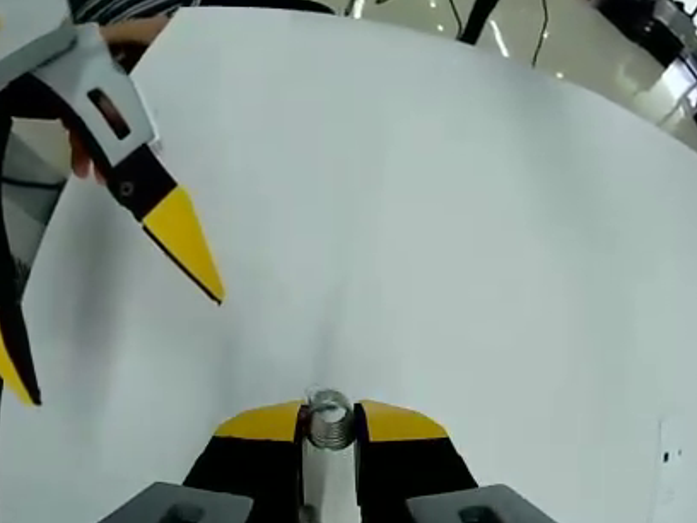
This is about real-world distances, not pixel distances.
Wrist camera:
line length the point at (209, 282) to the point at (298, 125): 7 inches.
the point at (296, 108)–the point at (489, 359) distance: 10 inches.
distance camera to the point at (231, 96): 11 inches.
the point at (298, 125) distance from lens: 11 inches.
